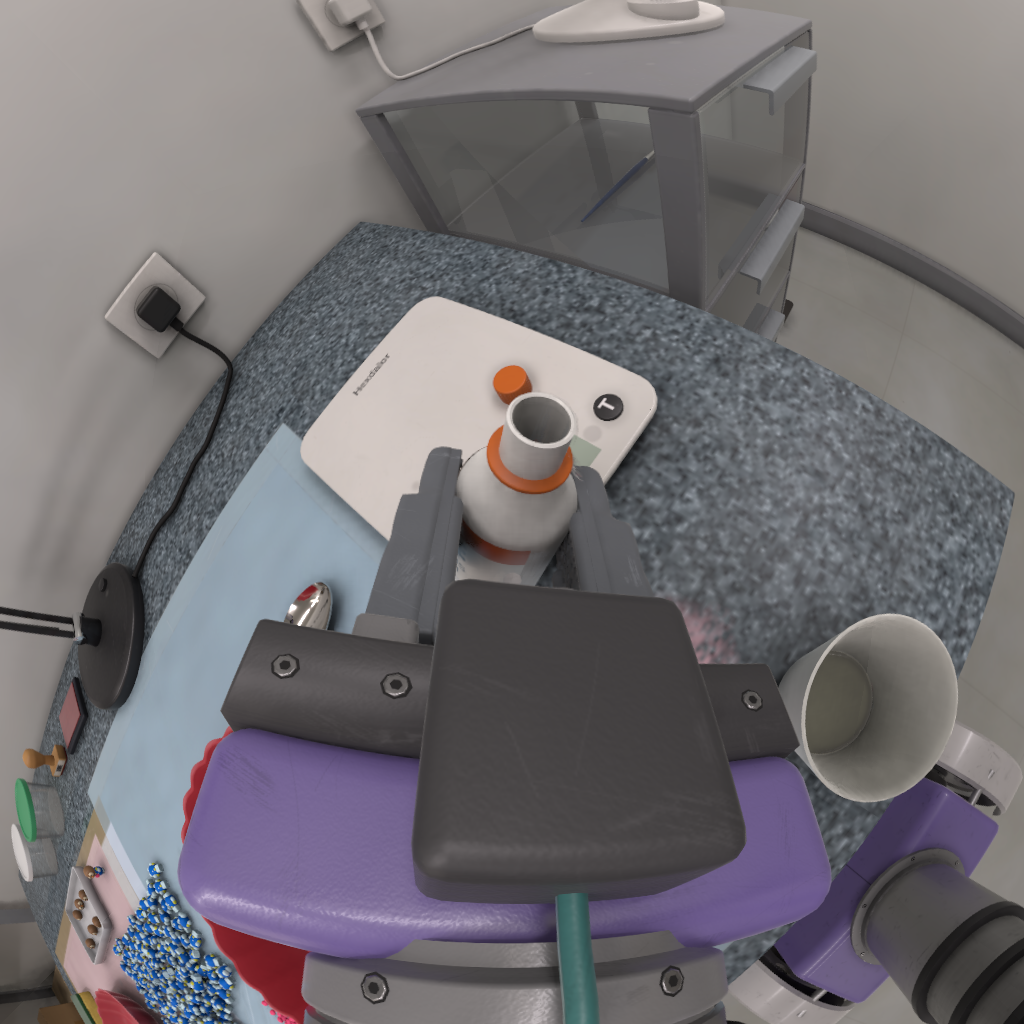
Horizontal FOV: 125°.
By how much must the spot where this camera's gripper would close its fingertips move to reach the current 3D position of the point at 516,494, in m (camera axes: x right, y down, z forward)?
(0.002, 0.003, -0.041)

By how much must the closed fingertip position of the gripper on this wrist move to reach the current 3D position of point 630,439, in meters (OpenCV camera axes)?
(0.067, -0.034, 0.095)

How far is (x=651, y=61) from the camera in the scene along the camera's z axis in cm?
23.1

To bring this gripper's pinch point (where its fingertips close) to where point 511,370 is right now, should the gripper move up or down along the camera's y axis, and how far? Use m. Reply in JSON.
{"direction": "up", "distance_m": 0.080}

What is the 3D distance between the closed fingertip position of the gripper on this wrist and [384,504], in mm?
154

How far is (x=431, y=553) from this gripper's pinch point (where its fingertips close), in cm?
5.8

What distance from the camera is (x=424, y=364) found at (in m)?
0.322

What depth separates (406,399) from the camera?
316 millimetres

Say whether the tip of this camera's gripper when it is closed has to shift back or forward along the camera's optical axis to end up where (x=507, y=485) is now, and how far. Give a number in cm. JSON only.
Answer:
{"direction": "back", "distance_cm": 4.7}

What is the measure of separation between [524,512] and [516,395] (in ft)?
0.563

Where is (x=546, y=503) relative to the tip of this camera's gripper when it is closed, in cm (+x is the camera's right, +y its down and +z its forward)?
(0.9, 0.5, -3.8)

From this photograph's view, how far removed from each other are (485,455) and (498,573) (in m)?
0.038

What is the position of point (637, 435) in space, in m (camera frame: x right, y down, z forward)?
(0.071, -0.043, 0.254)

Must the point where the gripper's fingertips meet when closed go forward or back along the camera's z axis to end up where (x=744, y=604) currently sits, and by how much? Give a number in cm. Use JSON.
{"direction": "forward", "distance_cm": 6.3}

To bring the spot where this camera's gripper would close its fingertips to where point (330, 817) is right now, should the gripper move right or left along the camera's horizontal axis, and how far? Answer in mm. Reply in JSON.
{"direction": "left", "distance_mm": 22}

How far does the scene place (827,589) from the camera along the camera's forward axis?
0.208 metres

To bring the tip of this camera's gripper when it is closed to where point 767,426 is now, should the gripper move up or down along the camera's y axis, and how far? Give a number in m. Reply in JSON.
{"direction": "up", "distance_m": 0.044}

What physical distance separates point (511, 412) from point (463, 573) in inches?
2.79

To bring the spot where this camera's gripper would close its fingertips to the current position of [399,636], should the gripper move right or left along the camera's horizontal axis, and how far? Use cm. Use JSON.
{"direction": "left", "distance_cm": 2.0}

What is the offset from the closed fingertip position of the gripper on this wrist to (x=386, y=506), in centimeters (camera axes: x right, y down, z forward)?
(-7.9, 0.3, 13.1)
